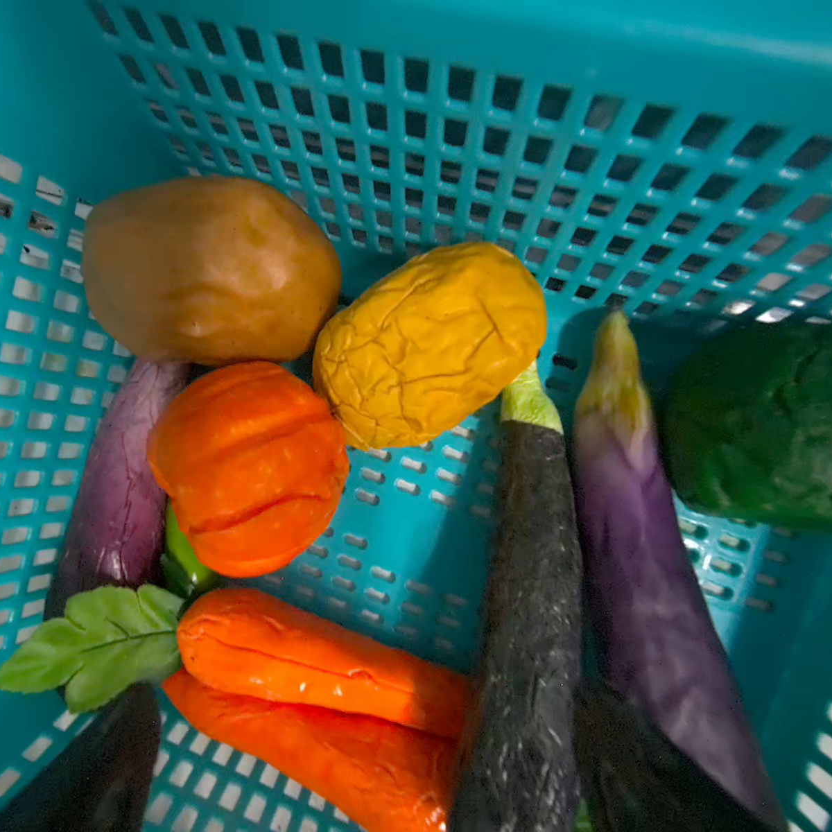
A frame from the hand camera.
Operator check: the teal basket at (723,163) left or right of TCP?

right

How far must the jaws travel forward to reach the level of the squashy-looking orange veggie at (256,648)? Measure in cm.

6.3 cm

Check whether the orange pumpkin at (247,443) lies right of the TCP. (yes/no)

no

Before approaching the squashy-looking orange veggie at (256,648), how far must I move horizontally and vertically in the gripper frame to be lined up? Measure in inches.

1.4 in to the left, 2.3 in down

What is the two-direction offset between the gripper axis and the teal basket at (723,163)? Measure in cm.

8.3 cm to the right, 9.1 cm up

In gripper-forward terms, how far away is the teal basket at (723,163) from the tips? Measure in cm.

5.7 cm

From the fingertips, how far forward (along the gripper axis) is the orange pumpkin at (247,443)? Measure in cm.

6.2 cm

